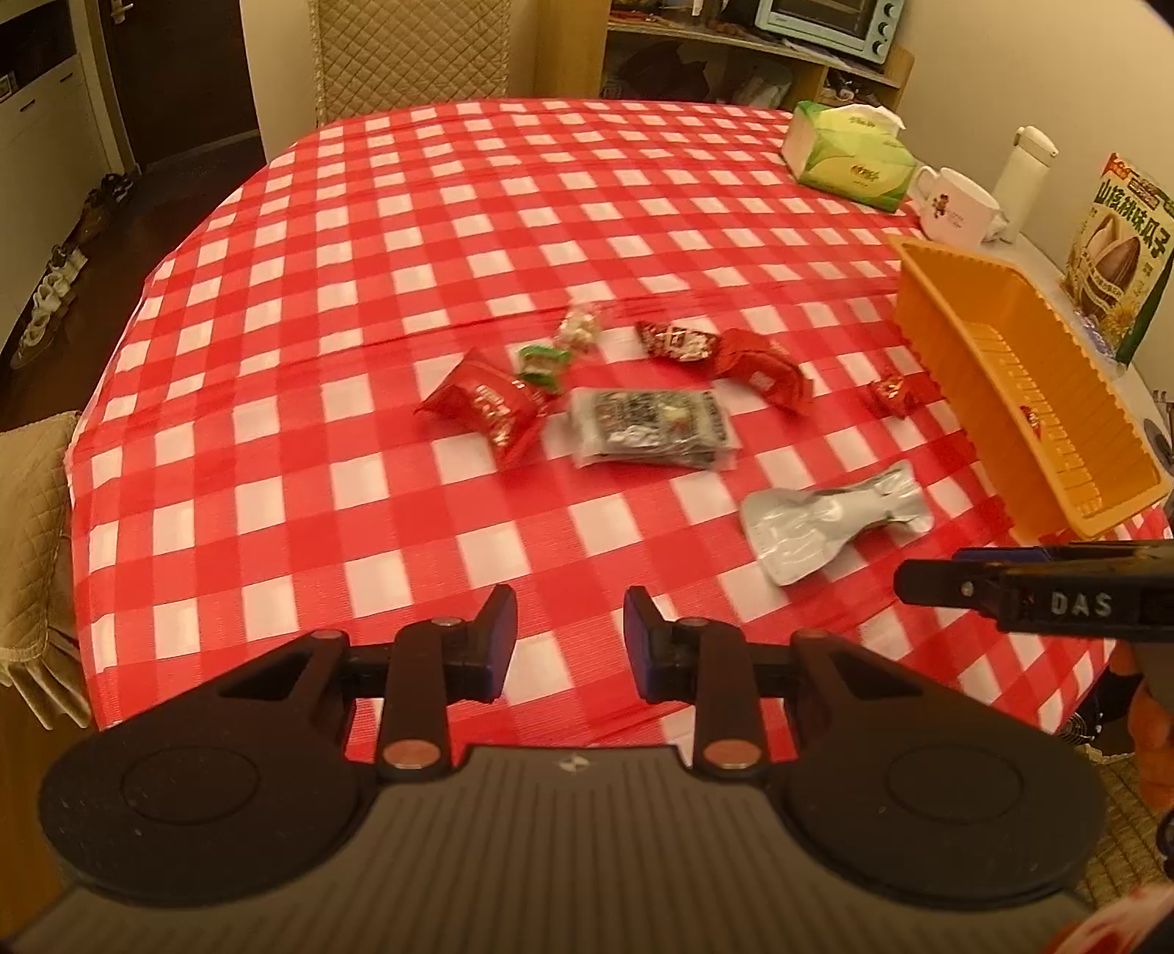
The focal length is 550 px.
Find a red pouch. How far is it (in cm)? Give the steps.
Location: (478, 395)
Edge pixels: (445, 377), (535, 438)
Span in the image = √((535 - 445)² + (438 - 377)²) = 109 px
True span ≈ 5.5 cm
Depth = focal length · true span / span in the image = 550 · 5.5 / 109 = 27.8 cm
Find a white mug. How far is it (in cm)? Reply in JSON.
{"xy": [955, 210], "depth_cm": 44.9}
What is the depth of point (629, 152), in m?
0.505
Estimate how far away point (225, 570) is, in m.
0.226
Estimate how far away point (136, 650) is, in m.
0.196
